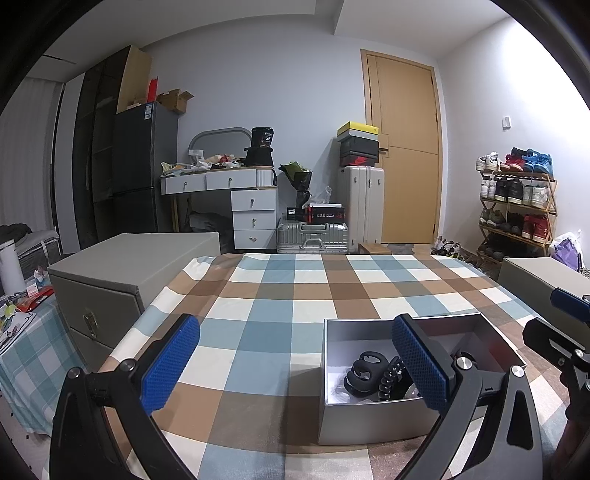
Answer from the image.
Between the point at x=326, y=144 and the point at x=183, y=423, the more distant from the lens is the point at x=326, y=144.
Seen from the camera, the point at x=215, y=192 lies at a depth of 199 cm.
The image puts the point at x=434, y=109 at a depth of 177 cm.
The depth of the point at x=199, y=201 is 202 cm.
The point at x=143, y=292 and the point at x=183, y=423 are 23 cm apart.
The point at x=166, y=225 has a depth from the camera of 177 cm.
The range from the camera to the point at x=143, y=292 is 30 cm.
